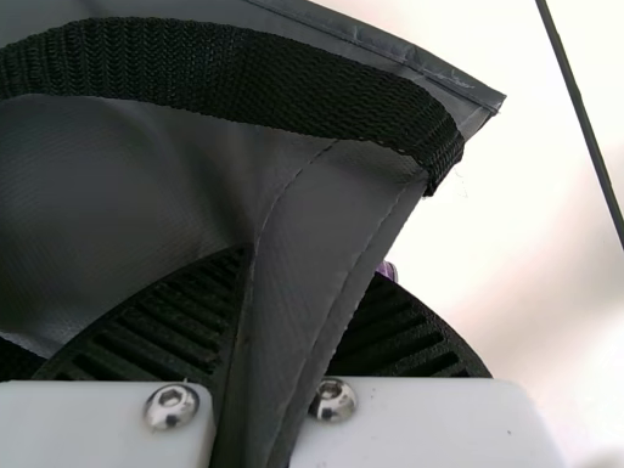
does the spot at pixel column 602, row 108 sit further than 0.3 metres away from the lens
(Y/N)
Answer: Y
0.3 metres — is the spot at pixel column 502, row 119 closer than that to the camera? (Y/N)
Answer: N
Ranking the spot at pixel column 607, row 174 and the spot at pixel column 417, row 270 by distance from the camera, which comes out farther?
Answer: the spot at pixel column 607, row 174
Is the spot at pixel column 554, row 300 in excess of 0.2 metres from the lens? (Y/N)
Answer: Y
